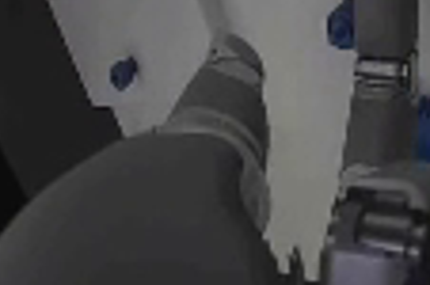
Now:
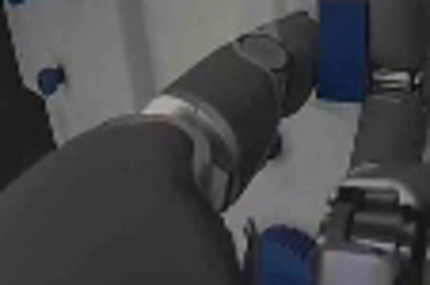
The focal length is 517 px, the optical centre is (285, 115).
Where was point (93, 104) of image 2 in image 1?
[171, 77]
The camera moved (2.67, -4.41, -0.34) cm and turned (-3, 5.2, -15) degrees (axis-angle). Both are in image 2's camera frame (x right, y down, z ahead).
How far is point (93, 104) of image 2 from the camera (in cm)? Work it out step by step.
Match in image 1: (171, 77)
Lens distortion: too large to triangulate
Depth by eye ≈ 26.8 cm
